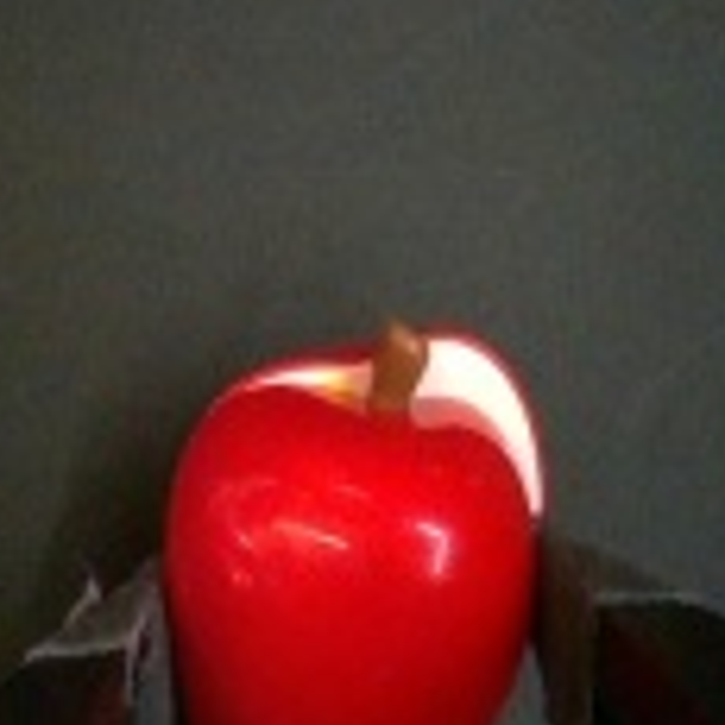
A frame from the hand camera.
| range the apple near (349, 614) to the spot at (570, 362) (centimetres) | 9.8 |
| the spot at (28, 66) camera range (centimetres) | 17.9 |
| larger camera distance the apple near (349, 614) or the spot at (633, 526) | spot at (633, 526) |
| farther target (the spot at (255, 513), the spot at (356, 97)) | spot at (356, 97) |
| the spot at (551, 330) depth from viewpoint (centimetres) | 20.5 |
